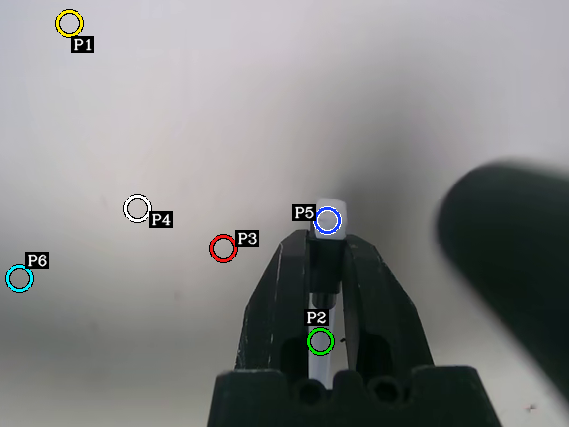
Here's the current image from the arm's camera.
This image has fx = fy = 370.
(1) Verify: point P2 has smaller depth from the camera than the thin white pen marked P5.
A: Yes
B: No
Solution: B
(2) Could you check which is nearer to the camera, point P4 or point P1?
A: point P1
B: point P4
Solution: A
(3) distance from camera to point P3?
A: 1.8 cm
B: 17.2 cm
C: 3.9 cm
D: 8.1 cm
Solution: B
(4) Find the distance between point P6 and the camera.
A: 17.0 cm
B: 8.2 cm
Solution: A
